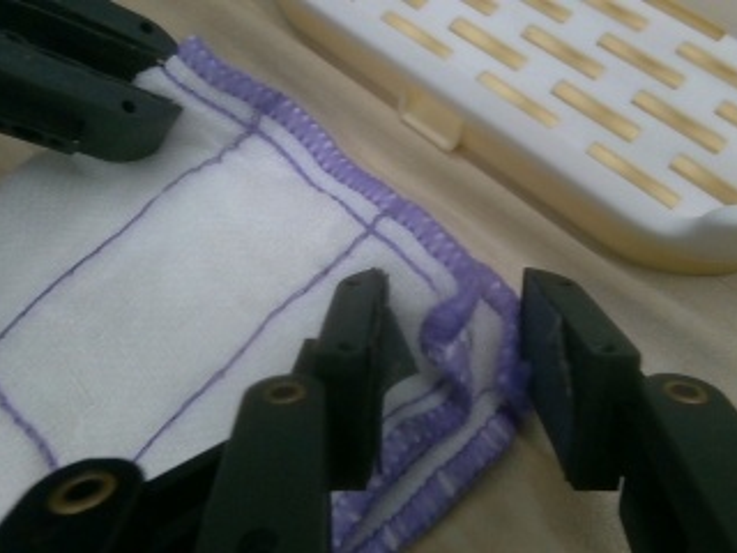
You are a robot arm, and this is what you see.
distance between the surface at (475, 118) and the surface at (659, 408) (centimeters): 8
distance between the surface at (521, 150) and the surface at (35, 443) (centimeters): 12
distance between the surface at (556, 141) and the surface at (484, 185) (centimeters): 2
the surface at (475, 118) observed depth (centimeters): 12
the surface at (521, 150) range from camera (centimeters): 11
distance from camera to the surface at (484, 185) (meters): 0.12
